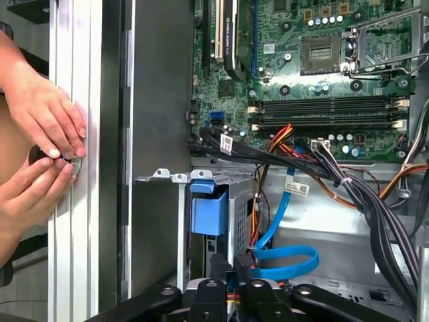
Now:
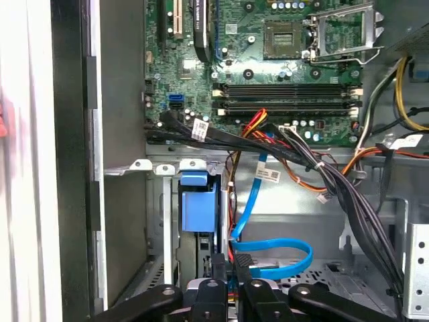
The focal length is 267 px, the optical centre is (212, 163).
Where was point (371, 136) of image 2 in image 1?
[425, 151]
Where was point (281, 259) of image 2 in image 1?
[318, 277]
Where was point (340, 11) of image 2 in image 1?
[382, 19]
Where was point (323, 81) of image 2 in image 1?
[365, 93]
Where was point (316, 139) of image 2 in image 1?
[355, 154]
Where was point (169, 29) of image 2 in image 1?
[212, 55]
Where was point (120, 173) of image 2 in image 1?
[147, 179]
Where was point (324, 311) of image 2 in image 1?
on the gripper
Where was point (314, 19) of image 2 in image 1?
[354, 30]
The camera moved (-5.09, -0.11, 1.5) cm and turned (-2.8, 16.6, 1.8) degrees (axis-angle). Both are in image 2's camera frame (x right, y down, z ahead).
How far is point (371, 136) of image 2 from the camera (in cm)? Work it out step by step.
Match in image 1: (425, 151)
Lens distortion: small
Without the rotation = (425, 151) rotated by (2.8, -16.6, -1.8) degrees = (320, 136)
Shift in x = 320 − 371 = -51 px
Pixels from centre = 320 − 212 = 108 px
Depth = (focal length × move right − pixels from centre × move ahead) / shift = (267 × (-5.09) − 108 × 1.5) / (-51) = (-1359.03 − 162) / (-51) = -1521.03 / (-51) = 29.8 cm
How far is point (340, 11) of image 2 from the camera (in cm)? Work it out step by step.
Match in image 1: (382, 19)
Lens distortion: small
Without the rotation = (382, 19) rotated by (2.8, -16.6, -1.8) degrees = (287, 17)
Shift in x = 287 − 340 = -53 px
Pixels from centre = 287 − 212 = 75 px
Depth = (focal length × move right − pixels from centre × move ahead) / shift = (267 × (-5.09) − 75 × 1.5) / (-53) = (-1359.03 − 112.5) / (-53) = -1471.53 / (-53) = 27.8 cm
